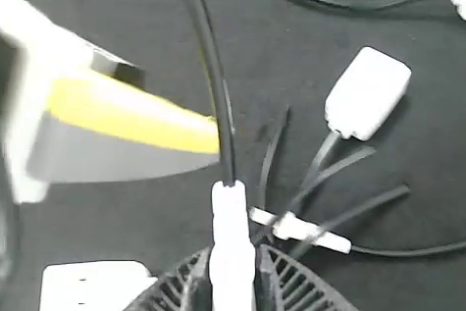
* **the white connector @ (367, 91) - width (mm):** 36
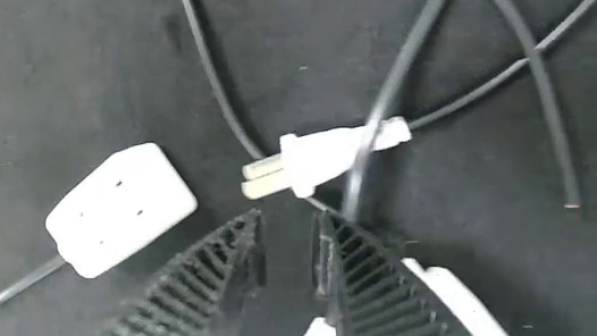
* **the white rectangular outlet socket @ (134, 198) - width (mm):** 31
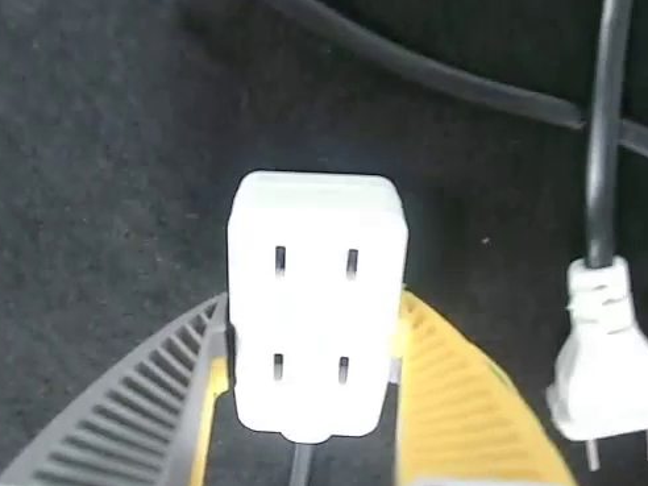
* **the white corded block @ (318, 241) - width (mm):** 28
